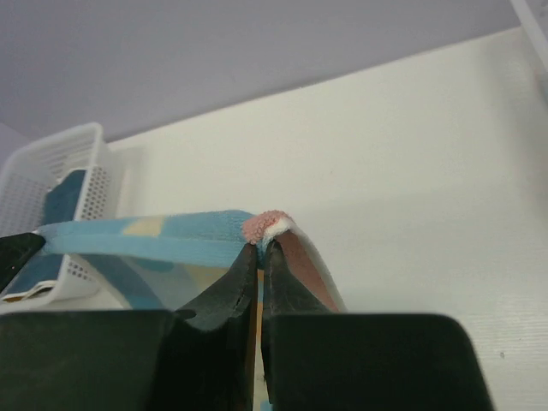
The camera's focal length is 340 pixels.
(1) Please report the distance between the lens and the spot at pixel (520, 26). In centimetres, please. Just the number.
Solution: 52.1
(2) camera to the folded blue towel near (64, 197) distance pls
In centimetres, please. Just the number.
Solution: 69.4
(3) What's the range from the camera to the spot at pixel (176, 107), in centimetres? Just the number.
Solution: 68.5
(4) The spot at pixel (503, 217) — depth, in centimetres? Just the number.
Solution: 41.3
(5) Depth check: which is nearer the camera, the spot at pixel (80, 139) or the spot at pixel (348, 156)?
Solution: spot at pixel (348, 156)
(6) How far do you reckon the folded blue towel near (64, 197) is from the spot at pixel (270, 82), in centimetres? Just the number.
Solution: 48.0
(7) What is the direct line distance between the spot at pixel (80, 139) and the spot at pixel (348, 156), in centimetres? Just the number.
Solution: 52.8
